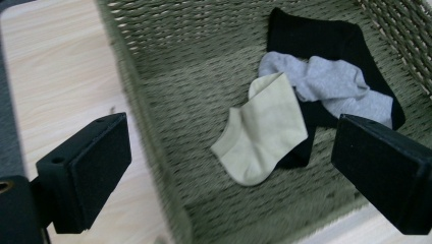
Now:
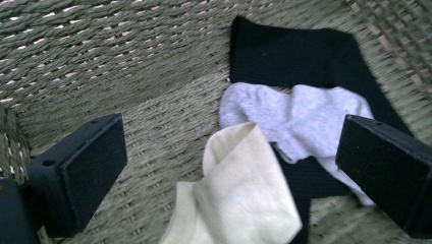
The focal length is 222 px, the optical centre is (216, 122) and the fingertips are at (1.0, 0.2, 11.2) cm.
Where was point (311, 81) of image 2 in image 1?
[323, 54]
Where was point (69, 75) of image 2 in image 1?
[168, 37]
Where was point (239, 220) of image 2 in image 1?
[269, 129]
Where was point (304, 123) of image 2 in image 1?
[315, 78]
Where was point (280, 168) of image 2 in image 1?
[297, 101]
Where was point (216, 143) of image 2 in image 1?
[256, 84]
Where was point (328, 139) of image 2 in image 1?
[330, 88]
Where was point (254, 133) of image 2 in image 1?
[282, 77]
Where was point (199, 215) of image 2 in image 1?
[243, 127]
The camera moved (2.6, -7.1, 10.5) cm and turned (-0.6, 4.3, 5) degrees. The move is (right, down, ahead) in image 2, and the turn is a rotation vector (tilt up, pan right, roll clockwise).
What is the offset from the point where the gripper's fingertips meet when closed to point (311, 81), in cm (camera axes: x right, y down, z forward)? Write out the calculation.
In image 1: (323, 54)
Lens distortion: small
With the camera's turn undone = (323, 54) rotated by (0.6, -4.3, -5) degrees = (297, 46)
Shift in y = 46 − 81 = -35 px
Pixels from centre = 46 − 122 = -76 px
Depth = (focal length × move down − pixels from centre × move ahead) / shift = (222 × (-7.1) − (-76) × 10.5) / (-35) = (-1576.2 − (-798)) / (-35) = -778.2 / (-35) = 22.2 cm
Right of the camera = (x − centre x) × depth / focal length = (311 − 216) × 22.2 / 222 = 9.5 cm
Down from the camera = (y − centre y) × depth / focal length = (81 − 122) × 22.2 / 222 = -4.1 cm
From the fingertips = (right, down, depth) − fingertips = (9.5, -4.1, 22.2) − (1.0, 0.2, 11.2) = (8.5, -4.3, 11.0) cm
If I closed now, would that point be between the fingertips? no
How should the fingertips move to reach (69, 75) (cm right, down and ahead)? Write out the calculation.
In image 1: (168, 37)
Lens distortion: small
With the camera's turn undone = (168, 37) rotated by (0.6, -4.3, -5) degrees = (142, 38)
Shift in x = 142 − 69 = 73 px
Pixels from centre = 142 − 216 = -74 px
Depth = (focal length × move right − pixels from centre × move ahead) / shift = (222 × 2.6 − (-74) × 10.5) / 73 = (577.2 − (-777)) / 73 = 1354.2 / 73 = 18.6 cm
Right of the camera = (x − centre x) × depth / focal length = (69 − 216) × 18.6 / 222 = -12.3 cm
Down from the camera = (y − centre y) × depth / focal length = (75 − 122) × 18.6 / 222 = -3.9 cm
From the fingertips = (right, down, depth) − fingertips = (-12.3, -3.9, 18.6) − (1.0, 0.2, 11.2) = (-13.3, -4.1, 7.4) cm
If I closed now, would that point be between the fingertips? no
